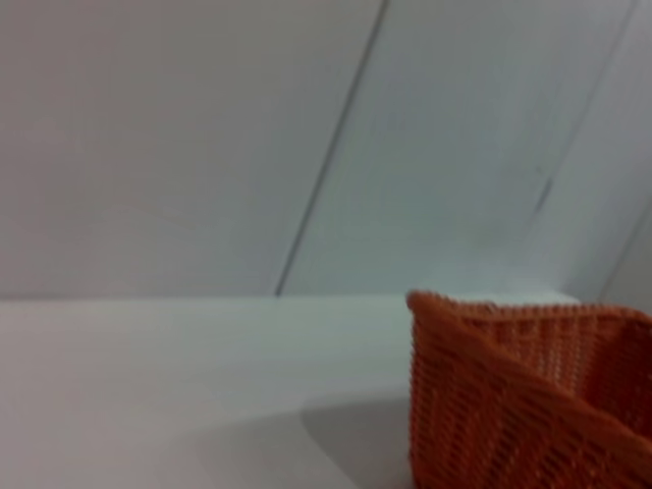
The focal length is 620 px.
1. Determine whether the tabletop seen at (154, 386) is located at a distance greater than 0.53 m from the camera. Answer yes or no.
no
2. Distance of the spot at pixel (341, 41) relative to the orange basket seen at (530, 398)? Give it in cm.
30 cm
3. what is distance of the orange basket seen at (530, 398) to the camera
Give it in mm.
290 mm
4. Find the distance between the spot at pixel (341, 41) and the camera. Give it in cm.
48 cm
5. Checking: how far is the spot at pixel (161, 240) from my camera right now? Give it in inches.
19 in
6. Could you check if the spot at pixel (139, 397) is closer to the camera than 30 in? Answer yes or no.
yes
